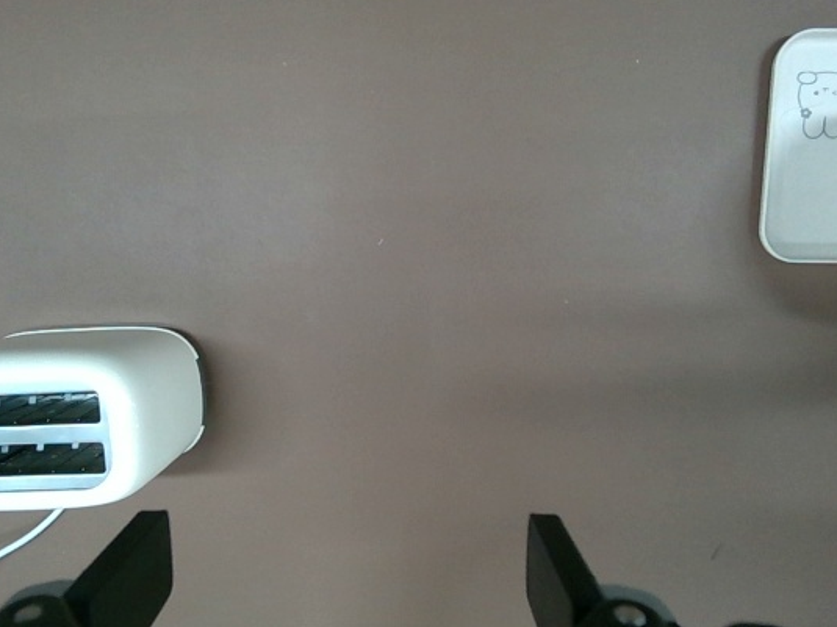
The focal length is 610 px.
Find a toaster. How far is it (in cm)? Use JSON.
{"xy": [39, 440], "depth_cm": 50.1}
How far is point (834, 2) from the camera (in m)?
0.580
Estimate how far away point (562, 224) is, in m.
0.608
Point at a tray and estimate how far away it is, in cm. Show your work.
Pixel: (820, 174)
Endpoints: (820, 28), (820, 263)
Apparent size = 263 - 28 = 235 px
True size: about 22.5 cm
Distance = focal length * true size / apparent size = 610 * 22.5 / 235 = 58.4 cm
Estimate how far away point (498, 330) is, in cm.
62.0
